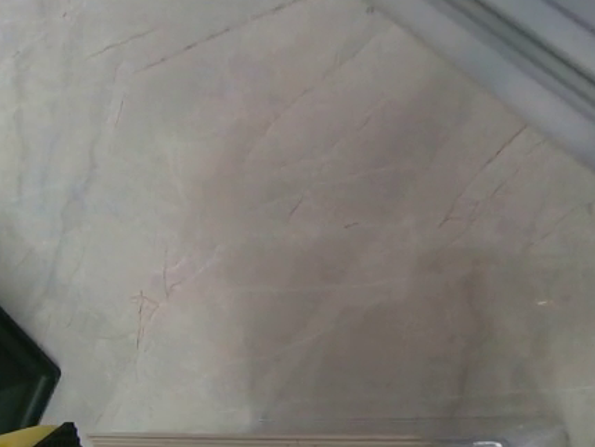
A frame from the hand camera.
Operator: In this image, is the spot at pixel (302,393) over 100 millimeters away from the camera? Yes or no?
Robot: Yes
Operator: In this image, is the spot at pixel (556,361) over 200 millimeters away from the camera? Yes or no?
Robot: No
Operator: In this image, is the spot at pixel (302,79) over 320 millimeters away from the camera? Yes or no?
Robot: No
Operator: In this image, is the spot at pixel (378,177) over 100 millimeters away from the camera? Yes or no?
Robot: Yes
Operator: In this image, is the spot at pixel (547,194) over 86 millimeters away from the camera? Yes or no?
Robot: Yes
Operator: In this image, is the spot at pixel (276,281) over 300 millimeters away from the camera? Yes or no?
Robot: No
